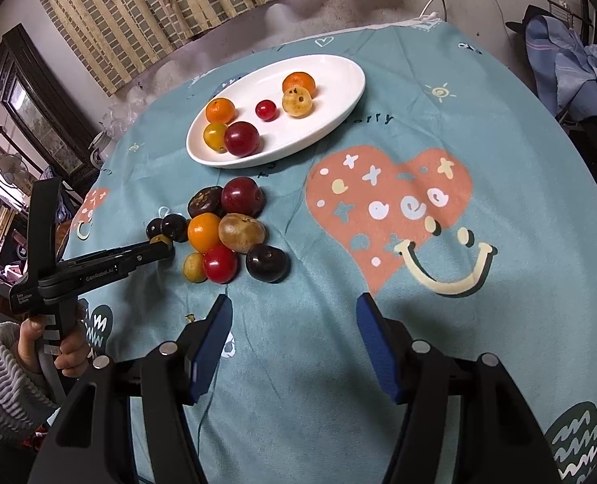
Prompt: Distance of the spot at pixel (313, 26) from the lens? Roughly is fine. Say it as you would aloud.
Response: Seventy-three centimetres

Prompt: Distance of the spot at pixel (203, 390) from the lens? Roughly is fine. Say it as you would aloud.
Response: Seven centimetres

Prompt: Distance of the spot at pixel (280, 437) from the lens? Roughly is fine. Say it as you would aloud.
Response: Fourteen centimetres

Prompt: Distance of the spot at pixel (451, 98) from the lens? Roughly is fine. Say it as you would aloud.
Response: Twenty-one centimetres

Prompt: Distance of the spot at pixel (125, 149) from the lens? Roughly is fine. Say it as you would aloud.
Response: Forty-eight centimetres

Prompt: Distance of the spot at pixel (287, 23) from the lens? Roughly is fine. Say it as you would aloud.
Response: Seventy-two centimetres

